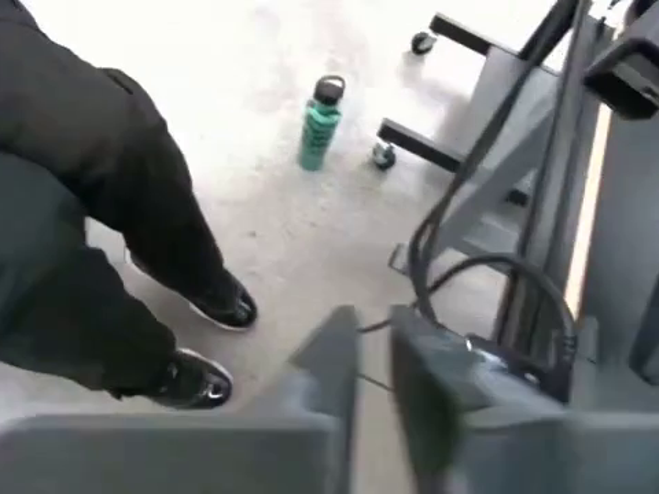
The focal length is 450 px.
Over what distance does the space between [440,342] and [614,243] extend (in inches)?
9.05

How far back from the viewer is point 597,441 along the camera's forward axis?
35 mm

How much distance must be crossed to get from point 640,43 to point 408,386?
163 millimetres

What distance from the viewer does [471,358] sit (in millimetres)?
76

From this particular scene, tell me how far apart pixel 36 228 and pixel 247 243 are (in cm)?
73.4

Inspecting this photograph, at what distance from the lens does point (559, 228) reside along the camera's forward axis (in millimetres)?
251

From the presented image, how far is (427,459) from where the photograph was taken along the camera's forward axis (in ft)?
0.25

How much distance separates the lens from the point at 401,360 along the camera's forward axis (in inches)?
3.51

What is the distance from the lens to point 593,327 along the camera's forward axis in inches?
9.07

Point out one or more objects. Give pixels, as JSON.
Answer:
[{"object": "green bottle", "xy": [320, 122]}]

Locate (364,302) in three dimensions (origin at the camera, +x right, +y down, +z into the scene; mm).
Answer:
(85, 136, 1094)

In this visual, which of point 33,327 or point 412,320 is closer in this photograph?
point 412,320

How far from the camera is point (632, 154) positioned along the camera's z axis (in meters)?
0.29

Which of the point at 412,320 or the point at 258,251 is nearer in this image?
the point at 412,320

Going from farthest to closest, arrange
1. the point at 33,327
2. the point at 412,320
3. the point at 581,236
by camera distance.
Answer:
the point at 33,327, the point at 581,236, the point at 412,320

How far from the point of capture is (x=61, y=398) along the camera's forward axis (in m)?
0.86

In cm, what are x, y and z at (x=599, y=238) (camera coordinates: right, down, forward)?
(15.6, -0.5, 25.8)

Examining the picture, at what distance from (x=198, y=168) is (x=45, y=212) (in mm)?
811
